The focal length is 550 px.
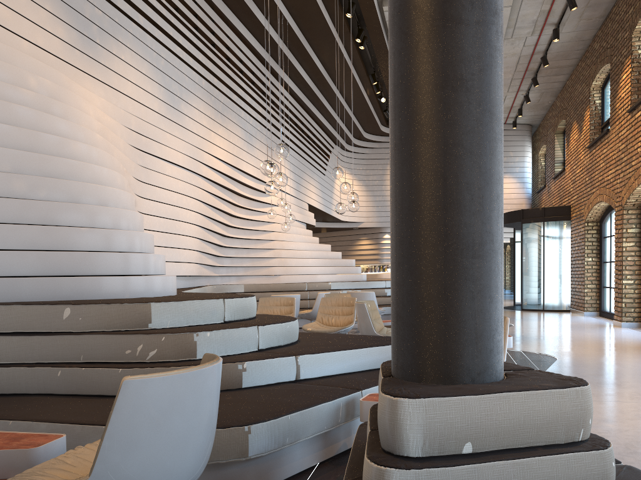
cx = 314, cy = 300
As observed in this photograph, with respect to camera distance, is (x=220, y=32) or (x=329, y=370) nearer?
(x=329, y=370)

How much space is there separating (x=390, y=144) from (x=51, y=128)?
3.43 m

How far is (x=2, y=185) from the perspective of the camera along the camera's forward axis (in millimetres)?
3757

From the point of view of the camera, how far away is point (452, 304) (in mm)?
1713

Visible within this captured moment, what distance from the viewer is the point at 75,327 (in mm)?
3333

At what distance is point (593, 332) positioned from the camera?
9.46 metres

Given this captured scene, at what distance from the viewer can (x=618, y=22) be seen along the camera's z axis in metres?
10.4

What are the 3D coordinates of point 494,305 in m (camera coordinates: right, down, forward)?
(0.57, 0.02, 1.76)

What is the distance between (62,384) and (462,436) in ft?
8.23

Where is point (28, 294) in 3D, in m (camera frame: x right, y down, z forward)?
(-1.88, -0.04, 3.63)

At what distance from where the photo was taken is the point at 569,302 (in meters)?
14.4

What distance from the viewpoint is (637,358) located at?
6.62 m

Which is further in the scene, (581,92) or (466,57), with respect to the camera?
(581,92)

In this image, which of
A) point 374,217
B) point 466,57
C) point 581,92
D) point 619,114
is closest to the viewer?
point 466,57

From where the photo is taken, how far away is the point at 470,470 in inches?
60.1

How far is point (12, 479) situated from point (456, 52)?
77.5 inches

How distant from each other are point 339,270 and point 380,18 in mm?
5261

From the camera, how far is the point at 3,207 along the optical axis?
3.72m

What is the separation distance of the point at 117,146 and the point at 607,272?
1103cm

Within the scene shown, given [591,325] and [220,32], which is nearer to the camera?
[220,32]

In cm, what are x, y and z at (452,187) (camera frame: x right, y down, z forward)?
(43, -35, 170)

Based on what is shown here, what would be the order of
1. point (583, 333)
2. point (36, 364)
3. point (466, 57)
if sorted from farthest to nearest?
point (583, 333) → point (36, 364) → point (466, 57)

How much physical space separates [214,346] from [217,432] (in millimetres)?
975
